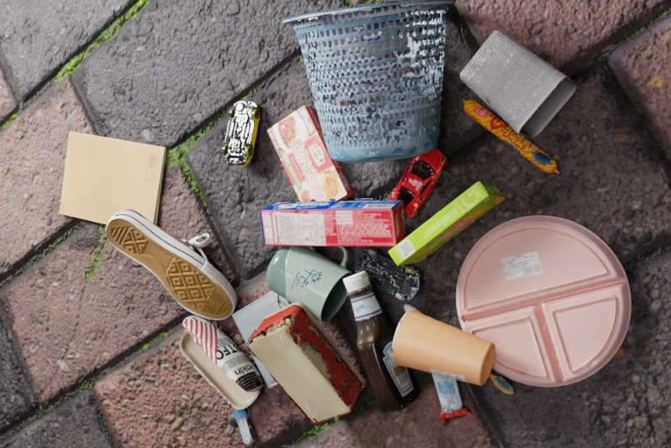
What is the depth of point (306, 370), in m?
1.070
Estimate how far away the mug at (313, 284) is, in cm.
114.4
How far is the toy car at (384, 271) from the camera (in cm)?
111.5
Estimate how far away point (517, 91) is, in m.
0.960
